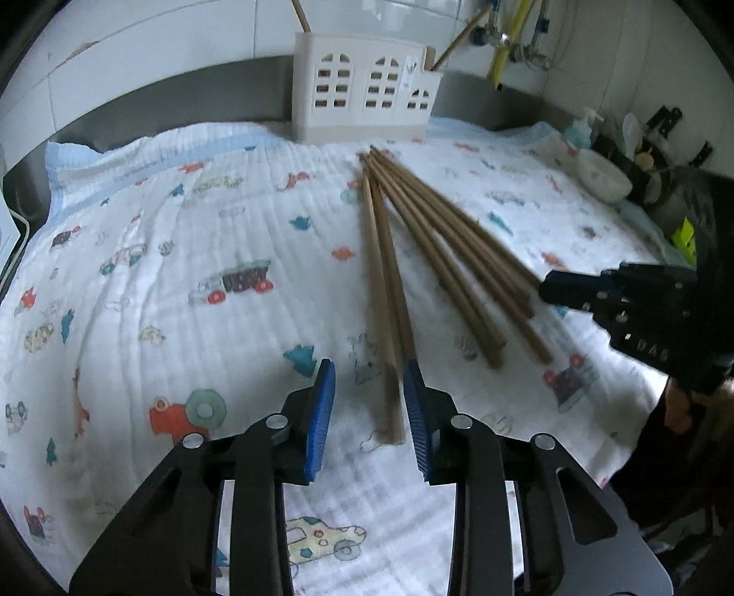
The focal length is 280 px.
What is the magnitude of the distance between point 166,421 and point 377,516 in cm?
10.7

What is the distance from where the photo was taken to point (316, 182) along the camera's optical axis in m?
0.241

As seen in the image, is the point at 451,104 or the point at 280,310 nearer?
the point at 280,310

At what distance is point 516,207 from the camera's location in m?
0.266

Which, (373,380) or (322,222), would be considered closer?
(373,380)

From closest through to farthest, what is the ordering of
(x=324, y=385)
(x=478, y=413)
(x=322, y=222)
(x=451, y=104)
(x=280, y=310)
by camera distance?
(x=324, y=385) → (x=478, y=413) → (x=280, y=310) → (x=322, y=222) → (x=451, y=104)

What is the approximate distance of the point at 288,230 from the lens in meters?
0.194

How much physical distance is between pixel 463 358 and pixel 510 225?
0.519 feet

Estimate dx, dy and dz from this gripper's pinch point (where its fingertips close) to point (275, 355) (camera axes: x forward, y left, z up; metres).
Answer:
(0.004, 0.047, 0.005)

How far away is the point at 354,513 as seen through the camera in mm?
92

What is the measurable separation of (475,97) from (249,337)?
0.556 m

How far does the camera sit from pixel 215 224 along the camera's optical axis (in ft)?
0.625

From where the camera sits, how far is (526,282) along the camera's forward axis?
0.611 feet

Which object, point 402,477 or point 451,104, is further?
point 451,104

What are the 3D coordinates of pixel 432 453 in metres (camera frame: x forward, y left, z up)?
(0.068, -0.017, -0.043)

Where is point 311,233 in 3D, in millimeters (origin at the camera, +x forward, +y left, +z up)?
(195, 41, 45)

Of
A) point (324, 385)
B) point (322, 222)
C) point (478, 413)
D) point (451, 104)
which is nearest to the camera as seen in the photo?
point (324, 385)

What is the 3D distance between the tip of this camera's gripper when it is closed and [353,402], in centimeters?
1.7

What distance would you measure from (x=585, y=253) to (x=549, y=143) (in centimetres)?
34.7

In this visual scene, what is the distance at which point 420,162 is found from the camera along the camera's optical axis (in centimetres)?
29.6

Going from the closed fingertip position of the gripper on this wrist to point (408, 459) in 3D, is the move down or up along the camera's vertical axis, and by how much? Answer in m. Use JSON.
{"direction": "down", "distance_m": 0.038}

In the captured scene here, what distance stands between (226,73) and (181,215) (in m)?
0.228

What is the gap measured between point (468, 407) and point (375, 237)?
0.127 m

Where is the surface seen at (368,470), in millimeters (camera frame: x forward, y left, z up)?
(106, 1, -75)

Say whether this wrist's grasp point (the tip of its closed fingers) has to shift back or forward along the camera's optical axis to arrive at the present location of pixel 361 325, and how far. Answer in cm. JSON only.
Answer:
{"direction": "forward", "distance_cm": 2.2}

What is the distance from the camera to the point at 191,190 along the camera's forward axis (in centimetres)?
21.9

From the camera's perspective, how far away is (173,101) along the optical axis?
0.768 ft
